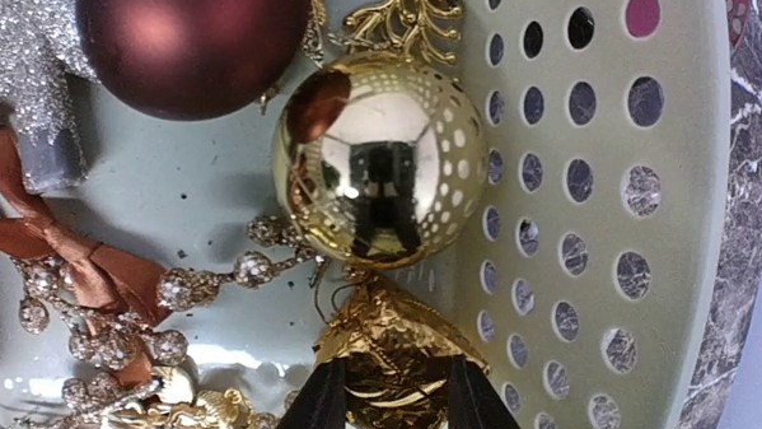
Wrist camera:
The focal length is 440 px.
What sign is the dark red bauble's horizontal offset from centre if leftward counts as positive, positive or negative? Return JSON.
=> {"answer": "positive"}
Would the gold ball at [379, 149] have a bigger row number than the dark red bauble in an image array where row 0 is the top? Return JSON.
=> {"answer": "yes"}
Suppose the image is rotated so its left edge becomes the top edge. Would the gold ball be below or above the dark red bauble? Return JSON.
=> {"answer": "below"}
